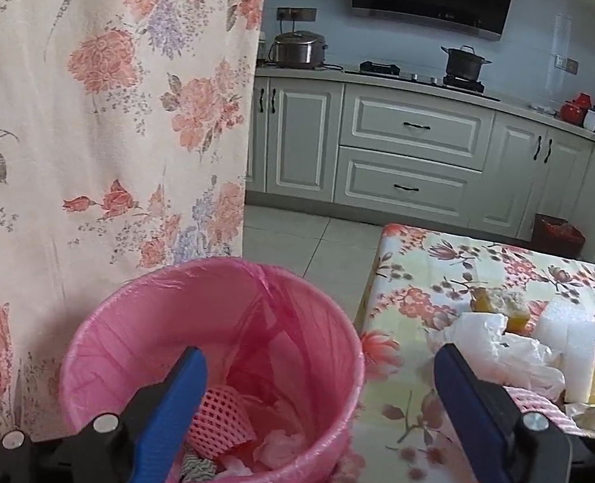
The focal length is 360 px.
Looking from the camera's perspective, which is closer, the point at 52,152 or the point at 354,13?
the point at 52,152

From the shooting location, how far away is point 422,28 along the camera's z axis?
1.751 metres

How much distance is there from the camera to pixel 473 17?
155.2cm

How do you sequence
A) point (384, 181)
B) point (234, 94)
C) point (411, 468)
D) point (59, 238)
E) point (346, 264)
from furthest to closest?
point (384, 181) > point (346, 264) > point (234, 94) > point (59, 238) > point (411, 468)

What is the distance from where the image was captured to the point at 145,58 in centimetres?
34.5

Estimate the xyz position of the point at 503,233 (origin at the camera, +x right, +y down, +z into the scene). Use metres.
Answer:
(1.085, -0.051, 1.673)

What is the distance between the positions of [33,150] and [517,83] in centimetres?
230.9

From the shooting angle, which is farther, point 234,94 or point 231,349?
point 234,94

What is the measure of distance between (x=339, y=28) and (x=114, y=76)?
199.9 centimetres

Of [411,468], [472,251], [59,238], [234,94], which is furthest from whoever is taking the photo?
[234,94]

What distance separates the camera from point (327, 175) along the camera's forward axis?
182.2 centimetres

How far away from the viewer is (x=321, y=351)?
319 millimetres

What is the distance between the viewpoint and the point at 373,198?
71.05 inches

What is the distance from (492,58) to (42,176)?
224.2cm

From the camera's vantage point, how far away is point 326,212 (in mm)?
1926

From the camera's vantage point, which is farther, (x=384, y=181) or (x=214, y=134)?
(x=384, y=181)

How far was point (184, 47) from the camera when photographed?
421 millimetres

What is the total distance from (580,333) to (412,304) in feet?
0.678

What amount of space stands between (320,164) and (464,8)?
1.244m

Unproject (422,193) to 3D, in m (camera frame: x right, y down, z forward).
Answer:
(0.627, -0.247, 1.716)

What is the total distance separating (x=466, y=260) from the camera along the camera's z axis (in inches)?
19.94

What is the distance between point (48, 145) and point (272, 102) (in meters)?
1.577

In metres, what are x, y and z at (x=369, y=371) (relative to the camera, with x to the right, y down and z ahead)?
(0.069, 0.126, 0.326)
